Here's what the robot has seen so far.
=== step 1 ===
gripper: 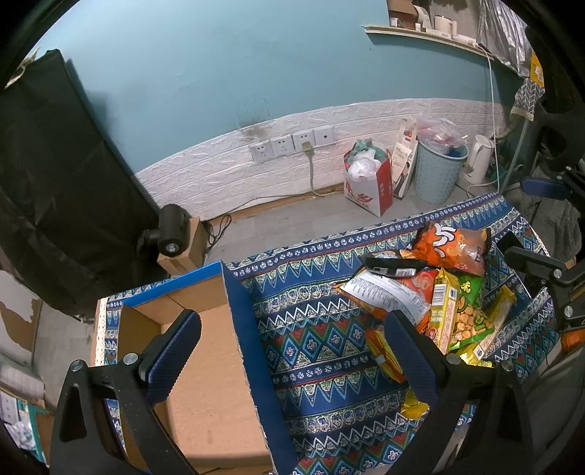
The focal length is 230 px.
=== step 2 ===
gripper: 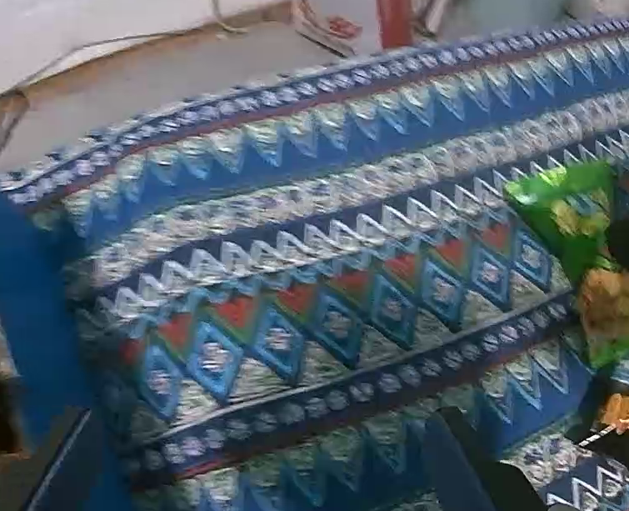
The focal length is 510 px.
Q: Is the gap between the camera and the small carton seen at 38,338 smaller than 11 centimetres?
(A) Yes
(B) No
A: B
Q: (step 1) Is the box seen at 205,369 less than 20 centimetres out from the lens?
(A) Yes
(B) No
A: B
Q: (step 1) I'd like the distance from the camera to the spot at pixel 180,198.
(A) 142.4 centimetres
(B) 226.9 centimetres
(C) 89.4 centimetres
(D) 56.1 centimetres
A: C
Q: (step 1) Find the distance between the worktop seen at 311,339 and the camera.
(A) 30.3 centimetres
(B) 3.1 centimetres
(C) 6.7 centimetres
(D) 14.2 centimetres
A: A
